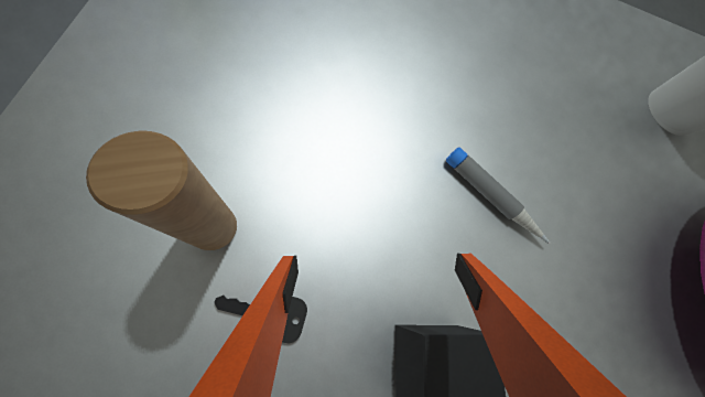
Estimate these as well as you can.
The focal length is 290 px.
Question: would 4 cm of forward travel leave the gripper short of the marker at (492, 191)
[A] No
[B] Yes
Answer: B

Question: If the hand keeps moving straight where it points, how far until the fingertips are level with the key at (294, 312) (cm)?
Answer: 1.8 cm

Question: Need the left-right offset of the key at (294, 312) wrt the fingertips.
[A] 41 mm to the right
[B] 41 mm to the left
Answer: B

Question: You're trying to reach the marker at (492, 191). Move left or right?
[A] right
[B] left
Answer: A

